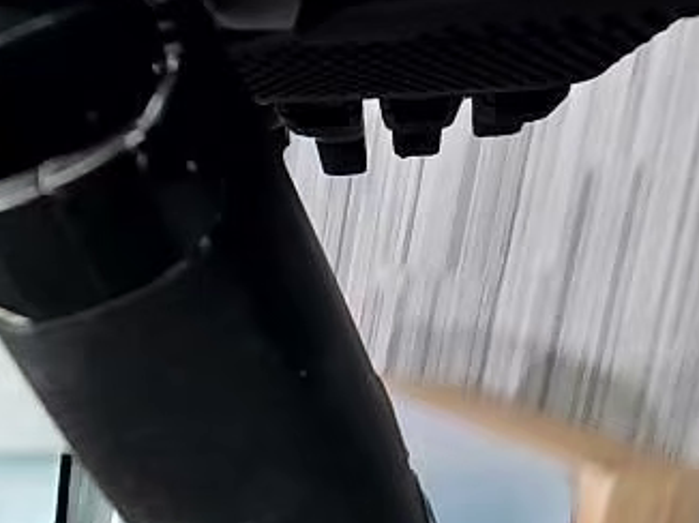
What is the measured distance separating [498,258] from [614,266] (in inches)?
7.82

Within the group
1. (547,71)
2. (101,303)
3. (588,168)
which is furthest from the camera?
(588,168)

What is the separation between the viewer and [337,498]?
0.209ft

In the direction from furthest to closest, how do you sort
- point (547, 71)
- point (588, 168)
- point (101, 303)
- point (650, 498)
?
point (588, 168)
point (650, 498)
point (547, 71)
point (101, 303)

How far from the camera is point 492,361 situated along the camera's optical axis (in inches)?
36.36

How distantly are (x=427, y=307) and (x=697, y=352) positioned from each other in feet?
1.536

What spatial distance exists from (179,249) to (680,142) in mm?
804

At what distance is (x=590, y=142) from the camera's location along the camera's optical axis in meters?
0.855

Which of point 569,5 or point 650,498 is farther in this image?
point 650,498

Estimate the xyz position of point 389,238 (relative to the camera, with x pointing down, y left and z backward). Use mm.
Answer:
(-41, -72, -1209)

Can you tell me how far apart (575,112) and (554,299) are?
0.822 feet

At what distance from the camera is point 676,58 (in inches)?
30.48

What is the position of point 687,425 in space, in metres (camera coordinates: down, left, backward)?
(0.172, -0.353, -0.661)

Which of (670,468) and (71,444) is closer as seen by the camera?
(71,444)

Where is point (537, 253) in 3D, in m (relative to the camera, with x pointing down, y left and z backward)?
(-0.010, -0.257, -0.894)

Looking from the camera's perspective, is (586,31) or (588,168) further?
(588,168)

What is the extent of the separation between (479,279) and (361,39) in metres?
0.940

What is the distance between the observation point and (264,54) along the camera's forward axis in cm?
6.6

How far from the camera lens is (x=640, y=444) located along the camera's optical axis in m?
0.700

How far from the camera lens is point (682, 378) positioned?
2.223 feet

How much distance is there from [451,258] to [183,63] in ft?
3.316

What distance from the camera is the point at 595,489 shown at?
55.7 cm

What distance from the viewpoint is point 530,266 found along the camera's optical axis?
89.7 cm
